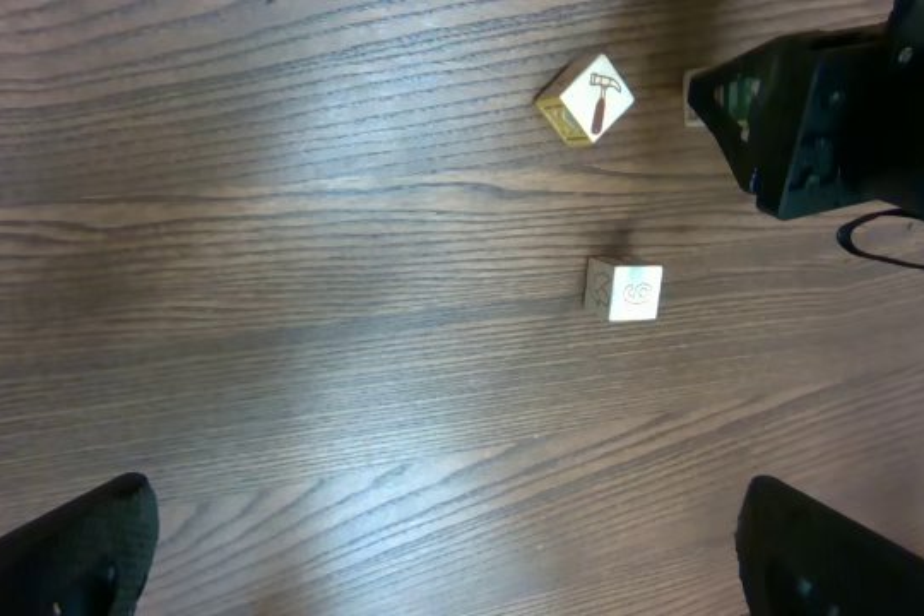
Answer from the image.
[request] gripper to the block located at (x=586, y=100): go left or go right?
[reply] right
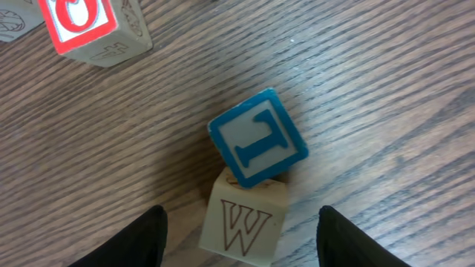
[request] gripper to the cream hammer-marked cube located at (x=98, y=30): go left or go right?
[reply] left
